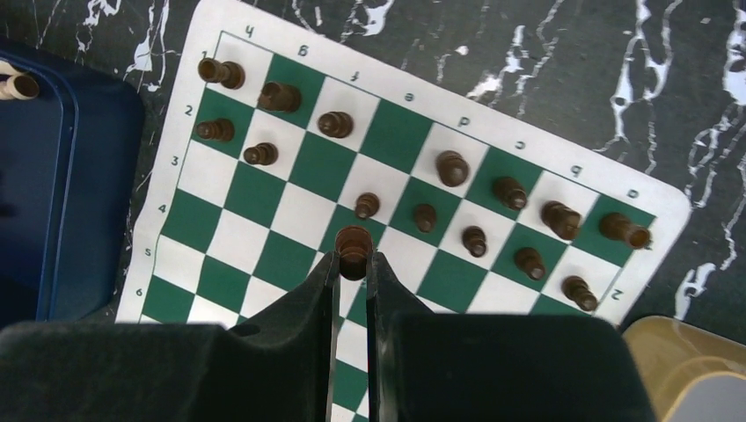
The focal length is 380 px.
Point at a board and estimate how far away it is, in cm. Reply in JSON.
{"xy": [239, 221], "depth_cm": 27.0}
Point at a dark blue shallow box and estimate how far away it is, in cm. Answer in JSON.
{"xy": [70, 131], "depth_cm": 21.3}
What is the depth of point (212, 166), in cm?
26.3
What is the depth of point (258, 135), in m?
0.255
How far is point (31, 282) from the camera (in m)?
0.305
